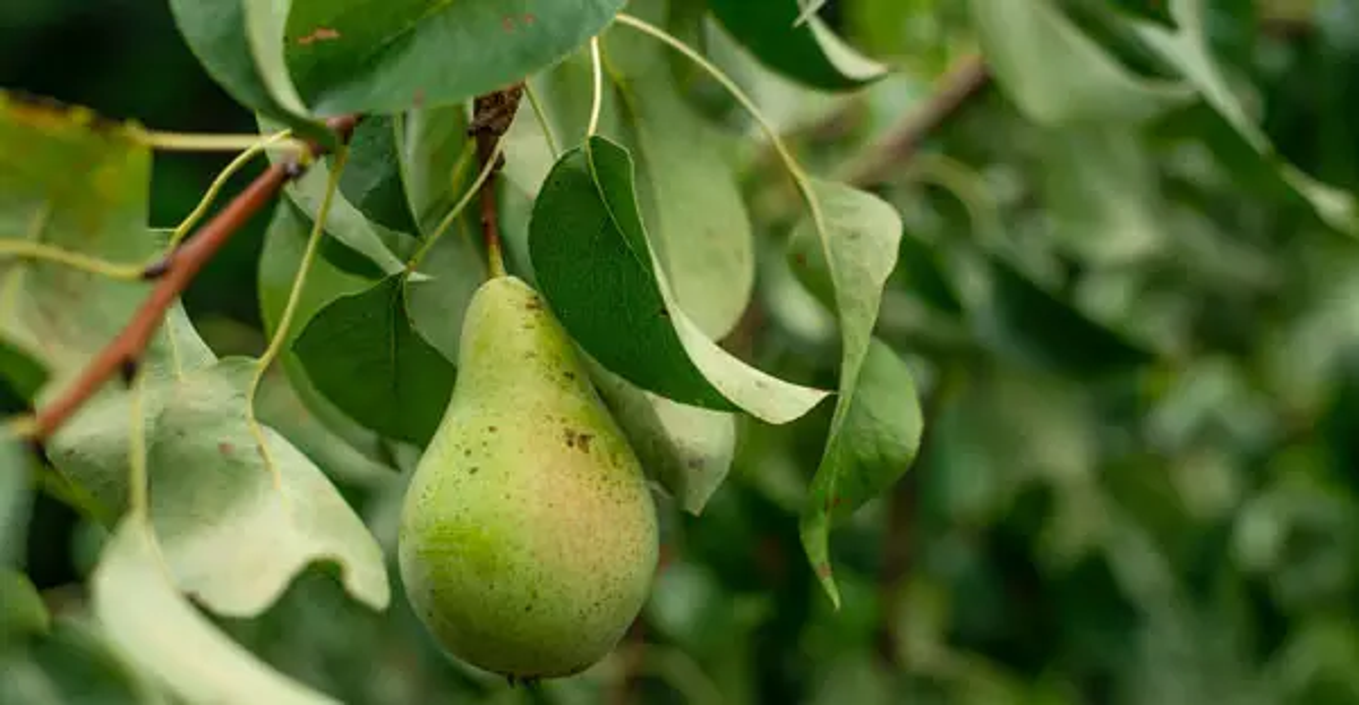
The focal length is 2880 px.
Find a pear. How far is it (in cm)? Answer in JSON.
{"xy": [526, 504], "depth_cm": 61.9}
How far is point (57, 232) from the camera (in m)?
0.593
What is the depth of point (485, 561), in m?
0.616
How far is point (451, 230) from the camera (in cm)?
74.9
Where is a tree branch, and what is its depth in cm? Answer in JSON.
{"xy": [173, 289], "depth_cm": 57.4}
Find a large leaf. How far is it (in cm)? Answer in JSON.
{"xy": [866, 386], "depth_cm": 69.4}
